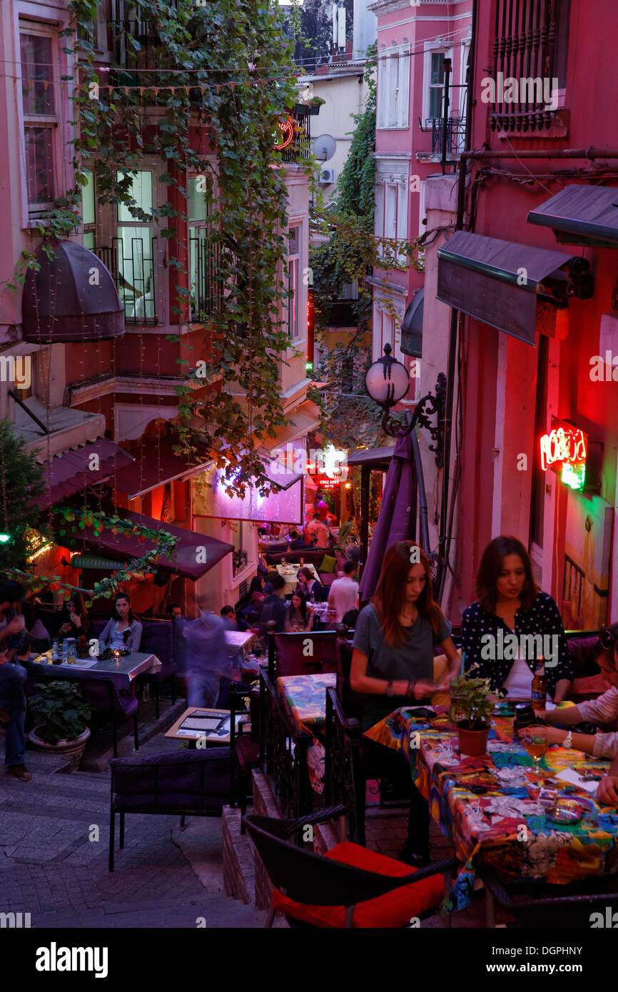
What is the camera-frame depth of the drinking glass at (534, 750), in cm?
451.2
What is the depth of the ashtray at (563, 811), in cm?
403.5
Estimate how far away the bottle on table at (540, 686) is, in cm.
530.1
